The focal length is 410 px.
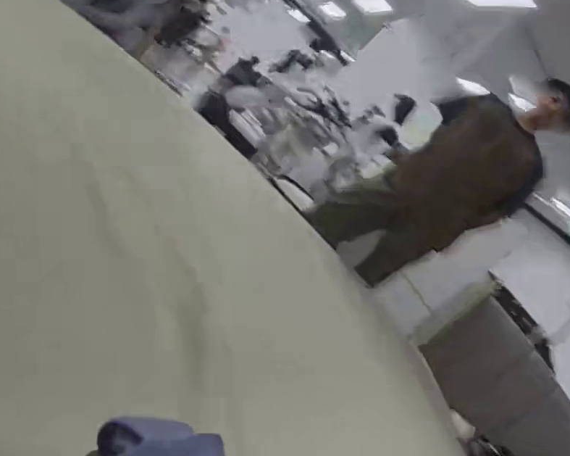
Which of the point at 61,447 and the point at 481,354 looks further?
the point at 481,354

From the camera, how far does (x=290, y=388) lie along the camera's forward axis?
0.352 m

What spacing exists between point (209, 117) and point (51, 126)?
360.8cm

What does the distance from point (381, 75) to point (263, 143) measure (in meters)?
2.936

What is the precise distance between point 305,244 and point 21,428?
0.791m

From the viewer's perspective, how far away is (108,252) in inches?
10.34

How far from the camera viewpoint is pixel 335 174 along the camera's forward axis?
3.369 meters

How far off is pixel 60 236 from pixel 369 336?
703mm

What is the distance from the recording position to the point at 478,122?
1528 mm

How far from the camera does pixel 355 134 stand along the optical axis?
127.11 inches

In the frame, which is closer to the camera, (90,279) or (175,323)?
(90,279)

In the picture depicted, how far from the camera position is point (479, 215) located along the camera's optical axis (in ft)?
5.152

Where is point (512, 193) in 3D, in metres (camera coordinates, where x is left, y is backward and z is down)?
(-0.916, -1.532, -0.155)

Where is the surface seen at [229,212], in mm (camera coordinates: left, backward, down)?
(79, -594, -22)

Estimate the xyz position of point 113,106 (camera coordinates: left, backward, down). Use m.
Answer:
(0.227, -0.523, -0.174)

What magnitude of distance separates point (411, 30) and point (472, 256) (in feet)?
12.650

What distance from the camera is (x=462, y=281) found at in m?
3.701

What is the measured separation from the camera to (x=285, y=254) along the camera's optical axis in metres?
0.682

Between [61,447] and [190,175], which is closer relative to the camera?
[61,447]

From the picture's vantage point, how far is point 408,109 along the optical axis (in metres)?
3.261

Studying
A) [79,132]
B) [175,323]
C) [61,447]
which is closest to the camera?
[61,447]

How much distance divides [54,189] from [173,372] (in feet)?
0.512

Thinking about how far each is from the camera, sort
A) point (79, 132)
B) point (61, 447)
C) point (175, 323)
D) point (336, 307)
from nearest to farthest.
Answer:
1. point (61, 447)
2. point (175, 323)
3. point (79, 132)
4. point (336, 307)
